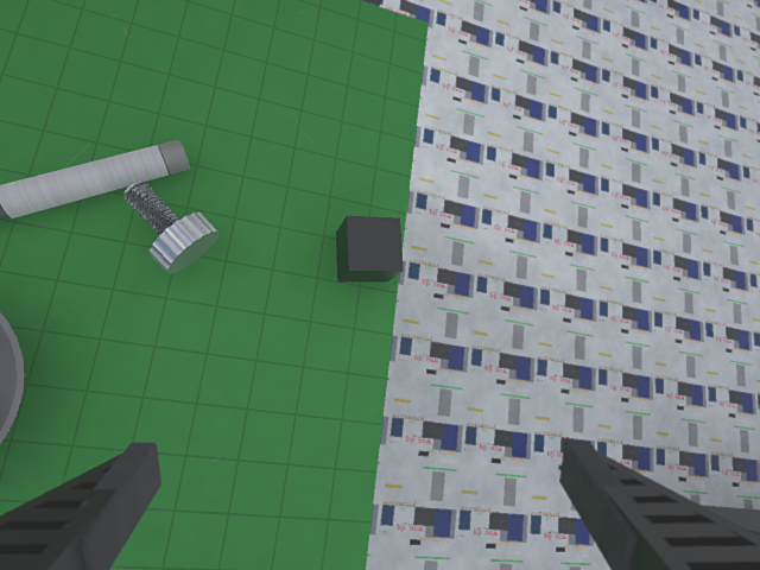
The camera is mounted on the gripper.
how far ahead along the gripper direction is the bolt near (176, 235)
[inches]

Around 7 inches.

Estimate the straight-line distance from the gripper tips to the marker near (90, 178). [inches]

Around 10 inches.

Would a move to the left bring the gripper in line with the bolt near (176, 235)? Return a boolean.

True

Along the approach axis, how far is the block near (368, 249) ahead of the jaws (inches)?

Around 8 inches.

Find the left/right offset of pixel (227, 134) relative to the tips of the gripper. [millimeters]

93 millimeters left.

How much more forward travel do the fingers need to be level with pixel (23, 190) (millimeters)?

Around 187 millimeters.

